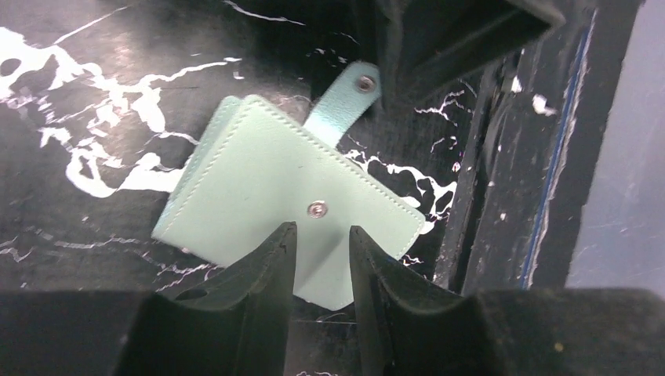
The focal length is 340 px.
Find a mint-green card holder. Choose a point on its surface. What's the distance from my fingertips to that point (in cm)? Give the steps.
Where the fingertips would meet: at (320, 231), depth ≈ 14.9 cm
Mint-green card holder: at (269, 176), depth ≈ 15.1 cm
Ahead = object depth - fingertip depth = 15.1 - 14.9 = 0.2 cm
Right of the fingertips ≈ -2.3 cm
Down from the fingertips ≈ -2.4 cm
Total distance = √(ahead² + right² + down²) = √(0.2² + (-2.3)² + (-2.4)²) = 3.3 cm
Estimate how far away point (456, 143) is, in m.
0.23
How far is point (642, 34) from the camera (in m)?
0.29
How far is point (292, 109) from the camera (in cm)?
17.8
